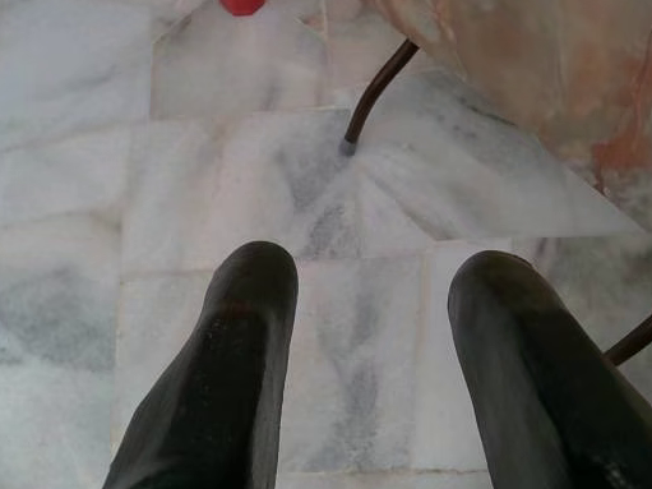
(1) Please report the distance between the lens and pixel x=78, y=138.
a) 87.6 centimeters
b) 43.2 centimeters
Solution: a
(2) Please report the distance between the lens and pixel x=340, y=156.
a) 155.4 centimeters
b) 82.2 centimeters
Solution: b
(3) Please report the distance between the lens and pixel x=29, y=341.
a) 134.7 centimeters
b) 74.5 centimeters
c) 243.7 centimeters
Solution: b
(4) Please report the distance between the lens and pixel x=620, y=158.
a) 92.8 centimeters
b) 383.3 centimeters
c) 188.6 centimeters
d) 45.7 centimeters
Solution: d
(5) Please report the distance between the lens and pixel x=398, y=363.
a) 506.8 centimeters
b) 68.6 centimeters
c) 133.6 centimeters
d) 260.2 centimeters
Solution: b
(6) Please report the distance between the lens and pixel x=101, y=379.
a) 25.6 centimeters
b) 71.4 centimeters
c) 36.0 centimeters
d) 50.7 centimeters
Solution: b
